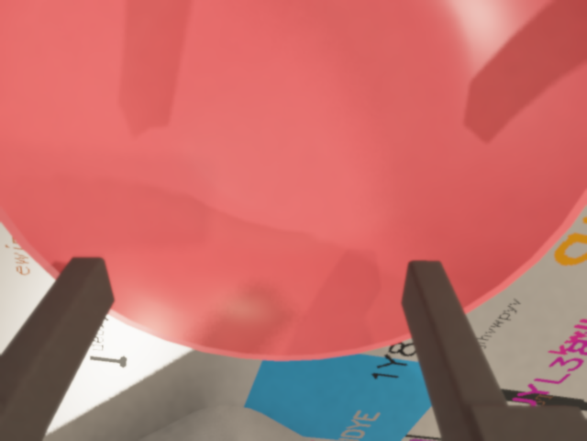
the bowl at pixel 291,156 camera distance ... 139mm.
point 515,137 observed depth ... 125mm.
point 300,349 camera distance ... 159mm.
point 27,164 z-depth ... 116mm.
